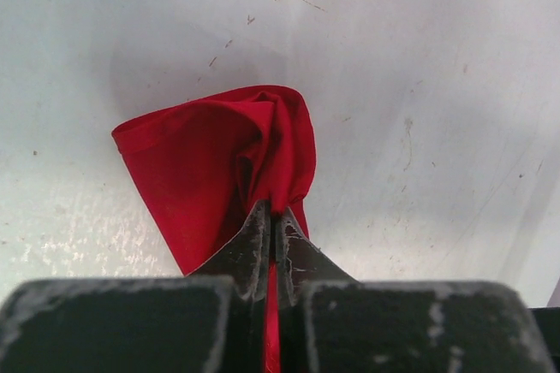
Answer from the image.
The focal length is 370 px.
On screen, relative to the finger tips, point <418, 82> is higher.
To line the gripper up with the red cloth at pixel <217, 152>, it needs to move 25 mm to the left.
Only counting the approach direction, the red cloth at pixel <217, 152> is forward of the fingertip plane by 27 mm.
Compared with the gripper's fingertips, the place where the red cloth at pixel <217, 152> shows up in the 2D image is higher.
